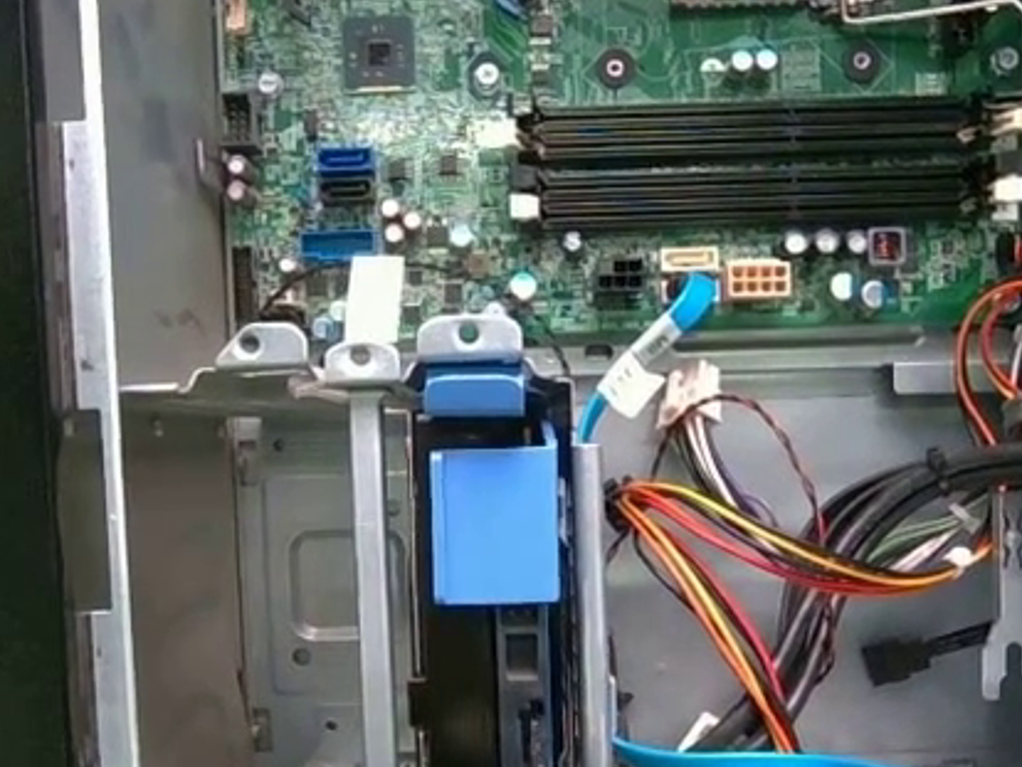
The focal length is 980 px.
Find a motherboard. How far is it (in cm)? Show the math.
Location: (573, 97)
Opposite edges: (225, 114), (1008, 114)
Apparent size = 1008 - 225 = 783 px
Physical size ≈ 23.1 cm
Distance = focal length × physical size / apparent size = 980 × 23.1 / 783 = 28.9 cm
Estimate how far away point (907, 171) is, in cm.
29.2
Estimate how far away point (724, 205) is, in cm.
29.2
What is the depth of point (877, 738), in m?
0.32
